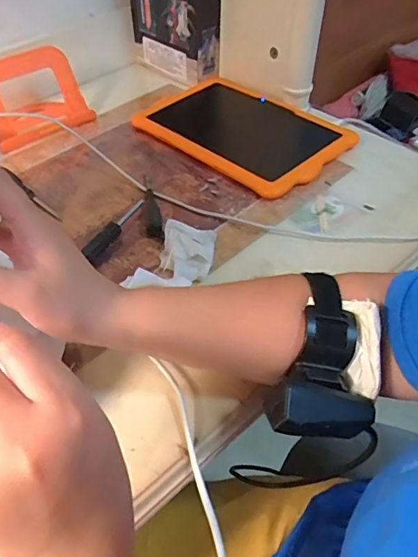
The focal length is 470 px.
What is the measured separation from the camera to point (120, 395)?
1.237ft

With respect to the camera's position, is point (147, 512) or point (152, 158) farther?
point (152, 158)

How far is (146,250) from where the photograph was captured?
1.622 ft

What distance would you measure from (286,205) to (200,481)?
32.8 cm

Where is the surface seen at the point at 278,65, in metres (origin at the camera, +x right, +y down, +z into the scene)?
(0.098, -0.300, 0.683)

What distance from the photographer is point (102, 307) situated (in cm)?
28.7

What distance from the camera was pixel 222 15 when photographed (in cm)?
70.5

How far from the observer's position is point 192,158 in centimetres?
61.4

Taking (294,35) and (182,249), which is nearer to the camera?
(182,249)

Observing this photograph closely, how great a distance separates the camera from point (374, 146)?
635mm

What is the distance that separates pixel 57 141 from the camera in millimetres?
641

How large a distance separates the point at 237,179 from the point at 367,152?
18.2 centimetres

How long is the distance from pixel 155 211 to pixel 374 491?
0.35 m

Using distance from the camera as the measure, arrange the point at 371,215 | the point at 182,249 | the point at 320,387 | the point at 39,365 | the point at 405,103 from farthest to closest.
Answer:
the point at 405,103, the point at 371,215, the point at 182,249, the point at 320,387, the point at 39,365

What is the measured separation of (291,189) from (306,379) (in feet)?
1.00

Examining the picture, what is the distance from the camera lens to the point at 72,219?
0.53 metres

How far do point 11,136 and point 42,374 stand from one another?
20.86 inches

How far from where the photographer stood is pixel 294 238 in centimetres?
50.9

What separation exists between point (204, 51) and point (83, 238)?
0.39 meters

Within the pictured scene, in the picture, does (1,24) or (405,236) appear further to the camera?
(1,24)

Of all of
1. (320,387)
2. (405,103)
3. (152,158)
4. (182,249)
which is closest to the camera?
(320,387)

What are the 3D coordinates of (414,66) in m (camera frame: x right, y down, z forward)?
(0.548, -0.567, 1.316)

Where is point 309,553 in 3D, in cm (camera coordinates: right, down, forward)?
(8.0, 22.0, 36.5)
